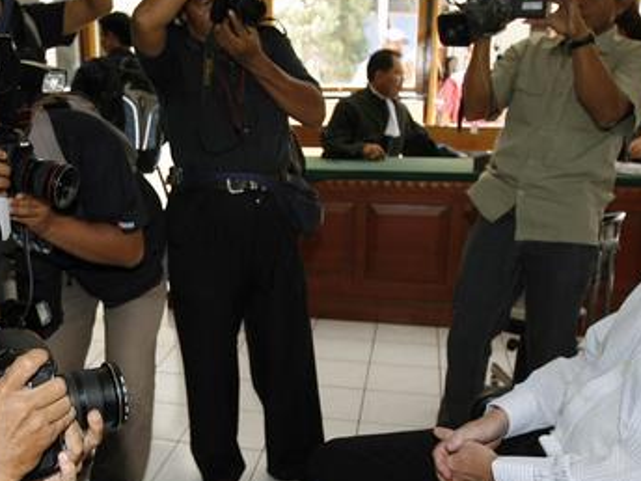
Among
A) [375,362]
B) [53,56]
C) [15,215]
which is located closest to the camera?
[15,215]

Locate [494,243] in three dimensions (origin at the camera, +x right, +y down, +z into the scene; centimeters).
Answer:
(58, 1, 243)

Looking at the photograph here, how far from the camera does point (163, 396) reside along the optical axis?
3.04 metres

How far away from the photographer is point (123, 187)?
174cm

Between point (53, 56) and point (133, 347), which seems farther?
point (53, 56)

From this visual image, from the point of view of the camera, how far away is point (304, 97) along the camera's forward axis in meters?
2.06

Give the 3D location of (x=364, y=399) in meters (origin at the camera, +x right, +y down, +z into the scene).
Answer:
(0.18, 0.69, 3.07)

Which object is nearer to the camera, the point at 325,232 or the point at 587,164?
the point at 587,164

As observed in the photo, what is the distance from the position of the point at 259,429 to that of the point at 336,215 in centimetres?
142

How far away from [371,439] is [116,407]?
815 mm

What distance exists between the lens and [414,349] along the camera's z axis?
364 centimetres

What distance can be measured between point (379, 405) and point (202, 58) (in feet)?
5.57

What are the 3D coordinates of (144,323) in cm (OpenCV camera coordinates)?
(-49, 23, 193)

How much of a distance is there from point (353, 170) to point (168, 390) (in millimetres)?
1465

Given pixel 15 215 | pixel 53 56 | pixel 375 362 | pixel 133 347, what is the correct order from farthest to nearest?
pixel 53 56 > pixel 375 362 > pixel 133 347 > pixel 15 215

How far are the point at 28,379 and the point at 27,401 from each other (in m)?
0.04

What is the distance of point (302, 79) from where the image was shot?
83.5 inches

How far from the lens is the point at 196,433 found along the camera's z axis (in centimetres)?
222

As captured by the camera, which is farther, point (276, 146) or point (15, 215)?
point (276, 146)

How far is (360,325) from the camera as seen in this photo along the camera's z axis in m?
3.94

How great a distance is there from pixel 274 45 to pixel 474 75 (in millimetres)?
713

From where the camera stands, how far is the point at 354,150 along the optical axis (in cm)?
402

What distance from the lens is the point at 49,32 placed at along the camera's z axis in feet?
7.44
